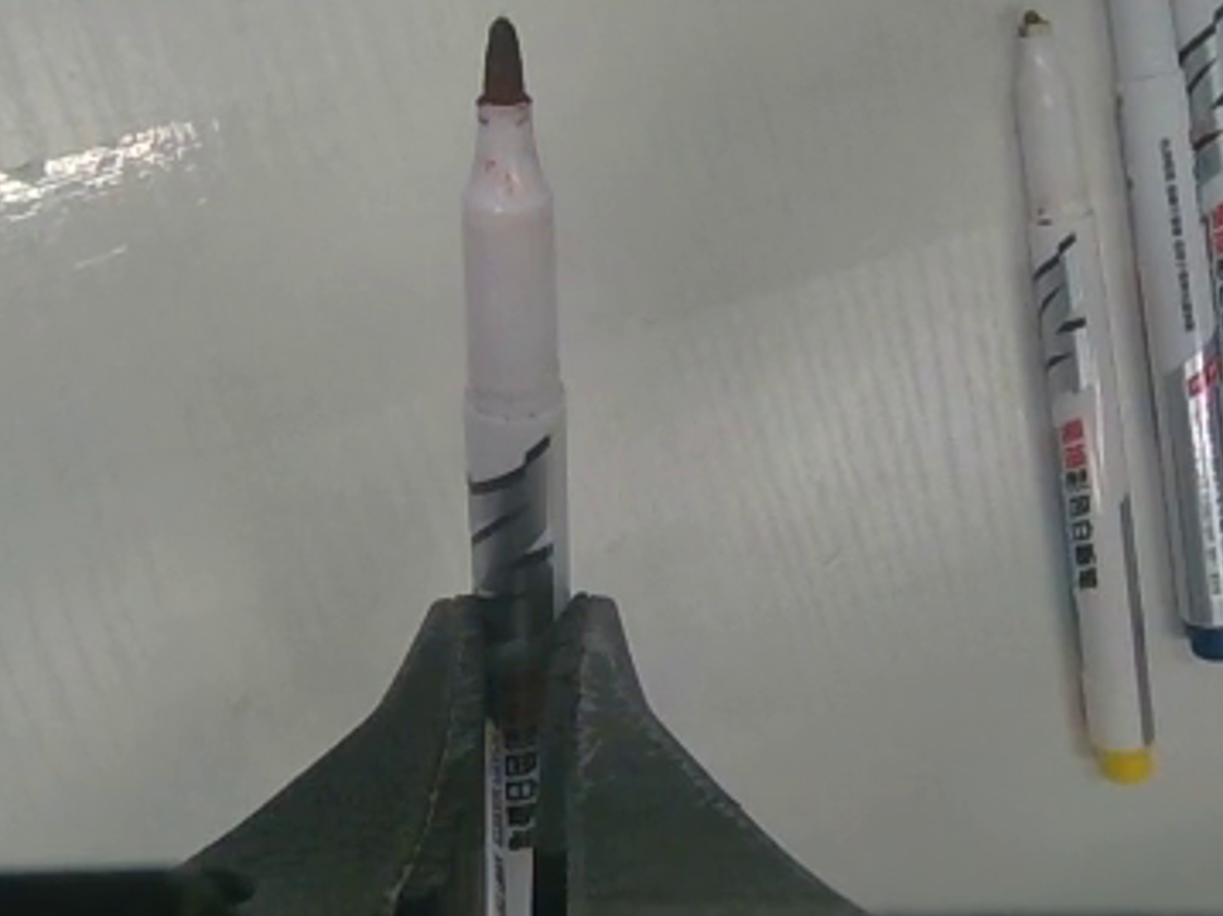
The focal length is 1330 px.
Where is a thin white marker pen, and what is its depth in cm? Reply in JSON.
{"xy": [1060, 223], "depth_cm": 20.3}
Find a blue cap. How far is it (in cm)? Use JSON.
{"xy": [1214, 640], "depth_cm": 22.4}
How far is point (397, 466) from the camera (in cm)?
20.2
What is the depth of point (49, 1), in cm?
17.8
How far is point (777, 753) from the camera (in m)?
0.22
